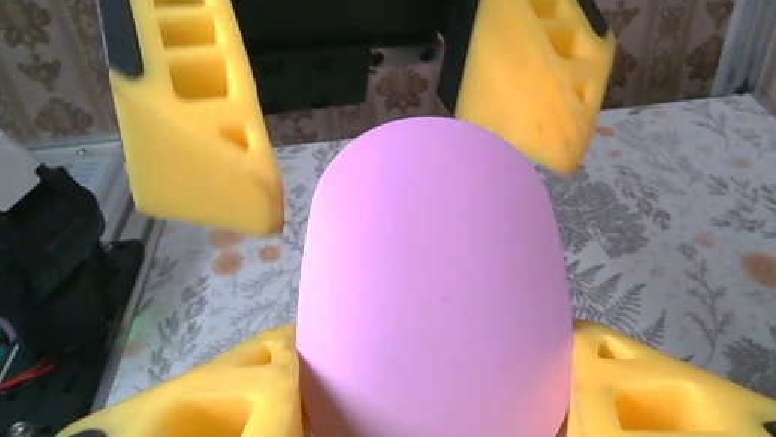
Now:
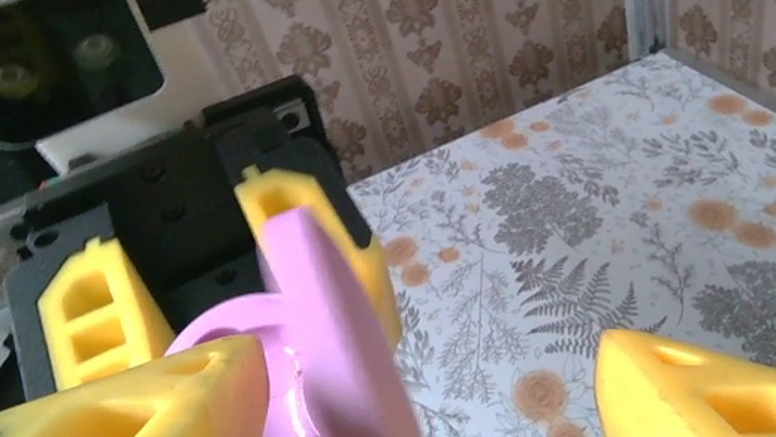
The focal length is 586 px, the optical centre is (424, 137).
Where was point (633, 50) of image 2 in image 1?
[717, 85]
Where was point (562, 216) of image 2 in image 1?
[607, 225]
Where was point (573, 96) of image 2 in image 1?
[646, 112]
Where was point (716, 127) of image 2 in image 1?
out of view
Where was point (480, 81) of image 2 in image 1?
hidden
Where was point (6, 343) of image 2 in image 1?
[40, 175]
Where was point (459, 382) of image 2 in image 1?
hidden
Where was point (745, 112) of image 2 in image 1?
out of view
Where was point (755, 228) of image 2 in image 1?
out of view
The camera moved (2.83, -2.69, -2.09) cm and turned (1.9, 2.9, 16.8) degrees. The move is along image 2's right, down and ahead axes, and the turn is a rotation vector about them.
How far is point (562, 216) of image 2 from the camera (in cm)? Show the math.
Match in image 1: (607, 225)
Lens distortion: small
Without the rotation = (607, 225) rotated by (-1.9, -2.9, -16.8) degrees = (596, 191)
Parallax in x = 596 - 562 = 34 px
Pixels from centre = 596 - 424 = 172 px
Depth = (focal length · move right - pixels from centre · move ahead) / parallax = (586 · 2.83 - 172 · (-2.09)) / 34 = (1658.38 - (-359.48)) / 34 = 2017.86 / 34 = 59.3 cm
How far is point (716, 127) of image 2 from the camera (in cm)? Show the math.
Match in image 1: out of view, so can't triangulate
Estimated depth ≈ 63.8 cm
